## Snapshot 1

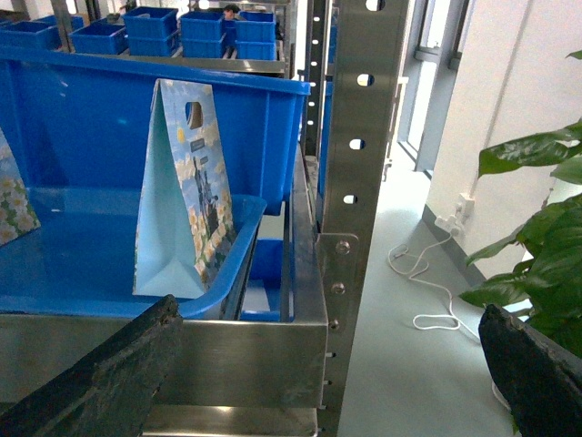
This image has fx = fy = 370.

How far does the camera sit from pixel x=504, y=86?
134.5 centimetres

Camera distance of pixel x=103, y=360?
7.2 centimetres

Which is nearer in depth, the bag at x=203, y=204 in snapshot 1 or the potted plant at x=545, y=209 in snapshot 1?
the bag

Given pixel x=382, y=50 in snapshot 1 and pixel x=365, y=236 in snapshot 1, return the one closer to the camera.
pixel x=382, y=50 in snapshot 1

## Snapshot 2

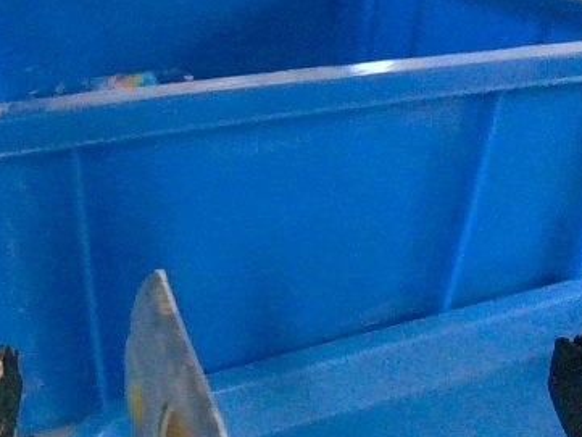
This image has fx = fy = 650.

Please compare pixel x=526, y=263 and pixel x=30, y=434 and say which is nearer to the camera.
pixel x=30, y=434

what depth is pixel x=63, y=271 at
25.6 centimetres

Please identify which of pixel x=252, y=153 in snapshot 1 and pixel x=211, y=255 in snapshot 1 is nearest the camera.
pixel x=211, y=255 in snapshot 1

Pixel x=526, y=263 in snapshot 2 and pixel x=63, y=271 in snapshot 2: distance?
26.6 centimetres

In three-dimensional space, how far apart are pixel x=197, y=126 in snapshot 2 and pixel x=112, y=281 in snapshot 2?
7.8 centimetres

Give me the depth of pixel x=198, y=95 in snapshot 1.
29.6 centimetres

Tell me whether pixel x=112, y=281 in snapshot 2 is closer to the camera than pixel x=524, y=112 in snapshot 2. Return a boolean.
true

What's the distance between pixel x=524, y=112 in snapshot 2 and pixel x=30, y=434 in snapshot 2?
28.4 centimetres

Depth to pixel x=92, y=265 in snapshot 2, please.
25.9 centimetres

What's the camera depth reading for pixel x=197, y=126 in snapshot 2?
24.1 centimetres

